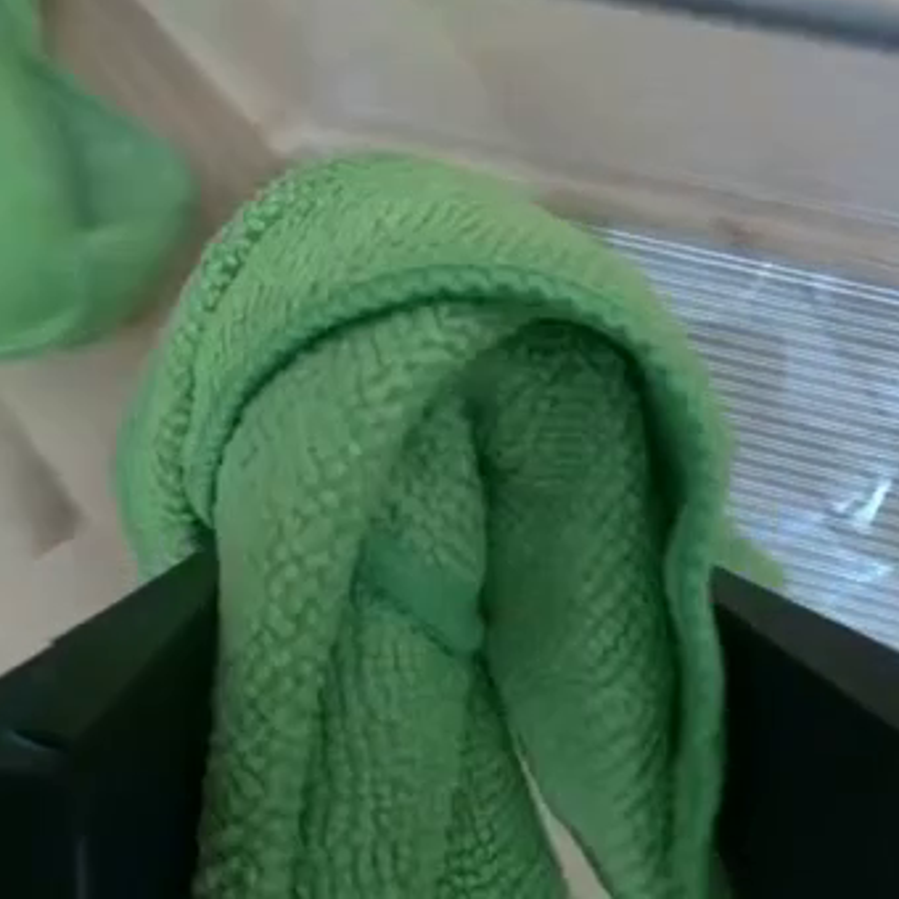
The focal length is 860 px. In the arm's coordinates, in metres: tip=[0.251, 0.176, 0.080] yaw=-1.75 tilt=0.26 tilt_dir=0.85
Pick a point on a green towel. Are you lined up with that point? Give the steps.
Green towel: at (427, 427)
Where the gripper would land: (455, 572)
Gap right in the picture: about -0.001 m
Gap up in the picture: about 0.023 m
Picture right, in the arm's axes = (cos(yaw), sin(yaw)) = (cos(-1.75), sin(-1.75)) = (-0.178, -0.984)
Picture up, in the arm's axes = (-sin(yaw), cos(yaw)) = (0.984, -0.178)
Move = gap right * picture right + gap up * picture up = -0.001 * (-0.178, -0.984) + 0.023 * (0.984, -0.178) = (0.023, -0.003) m
Target = tip + move = (0.251, 0.176) + (0.023, -0.003) = (0.274, 0.173) m
Length of the move = sqrt(0.023^2 + (-0.003)^2) = 0.023 m
Lined up (within 0.02 m)? 0.023 >= 0.02, so no
